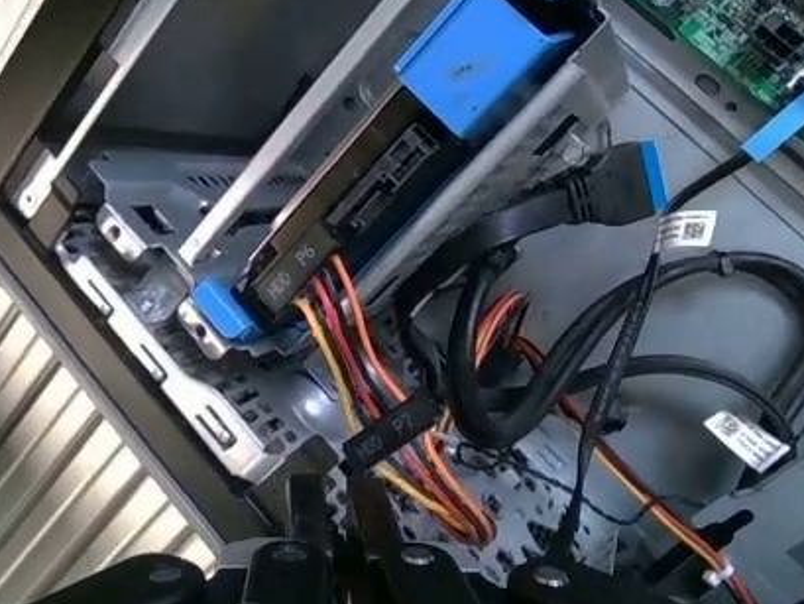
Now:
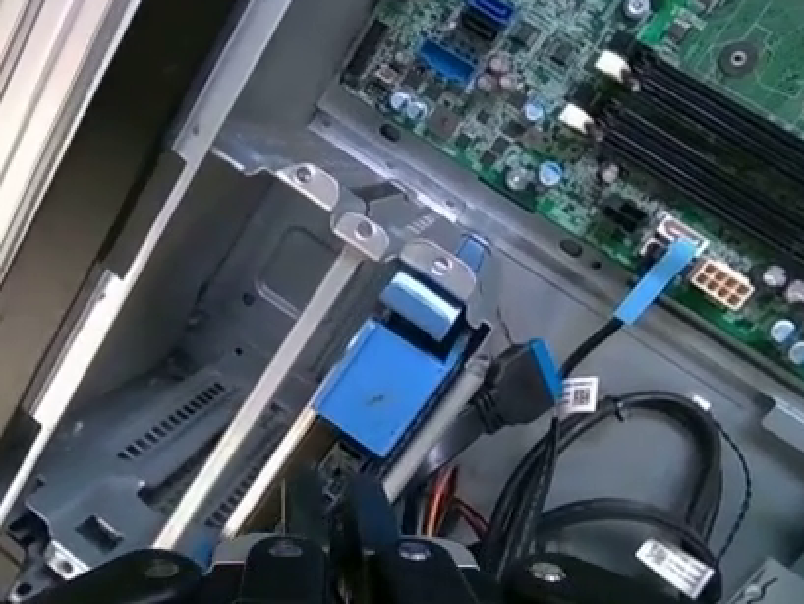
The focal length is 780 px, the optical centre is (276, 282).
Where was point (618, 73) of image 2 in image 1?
out of view
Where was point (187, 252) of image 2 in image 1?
[298, 2]
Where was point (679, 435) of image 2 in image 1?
[782, 309]
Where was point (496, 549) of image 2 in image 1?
[552, 379]
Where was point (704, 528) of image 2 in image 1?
[791, 406]
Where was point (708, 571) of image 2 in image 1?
[783, 448]
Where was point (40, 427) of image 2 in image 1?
[116, 68]
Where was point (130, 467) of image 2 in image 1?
[196, 189]
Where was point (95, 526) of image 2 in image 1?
[150, 213]
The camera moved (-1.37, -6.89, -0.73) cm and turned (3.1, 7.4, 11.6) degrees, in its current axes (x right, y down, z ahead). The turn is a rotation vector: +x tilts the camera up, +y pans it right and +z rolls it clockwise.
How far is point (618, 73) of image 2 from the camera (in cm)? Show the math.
In image 1: out of view, so can't triangulate
Depth ≈ 26.6 cm
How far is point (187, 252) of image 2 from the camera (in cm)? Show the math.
In image 1: (298, 2)
Lens distortion: small
Corrected for the turn = (298, 2) rotated by (-3.1, -7.4, -11.6) degrees = (146, 58)
Shift in y = 58 − 252 = -194 px
Pixels from centre = 58 − 282 = -224 px
Depth = (focal length × move down − pixels from centre × move ahead) ÷ shift = (780 × (-6.89) − (-224) × (-0.73)) ÷ (-194) = (-5374.2 − 163.52) ÷ (-194) = -5537.72 ÷ (-194) = 28.5 cm
